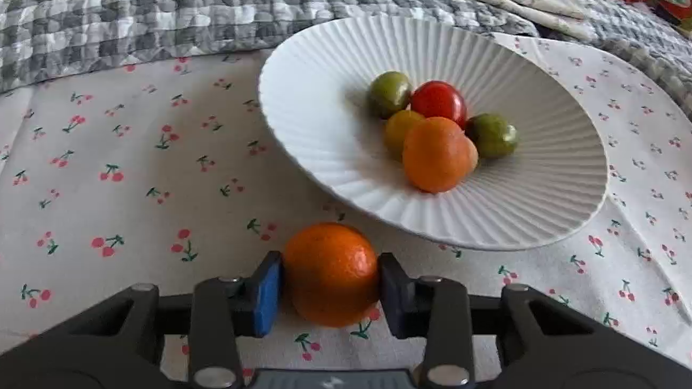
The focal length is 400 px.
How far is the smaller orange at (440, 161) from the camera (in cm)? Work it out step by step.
Actual size ≈ 3.5 cm
Endpoints: (412, 127), (458, 182)
Size in the image = sqrt((458 - 412)^2 + (182 - 127)^2) = 72 px
Depth = focal length * actual size / size in the image = 400 * 3.5 / 72 = 19.4 cm
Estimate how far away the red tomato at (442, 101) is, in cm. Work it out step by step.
Actual size ≈ 3.4 cm
Endpoints: (413, 93), (466, 109)
Size in the image = sqrt((466 - 413)^2 + (109 - 93)^2) = 55 px
Depth = focal length * actual size / size in the image = 400 * 3.4 / 55 = 24.7 cm
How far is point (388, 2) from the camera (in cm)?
32.9
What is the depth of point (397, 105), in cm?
23.7
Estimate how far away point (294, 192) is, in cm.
20.7
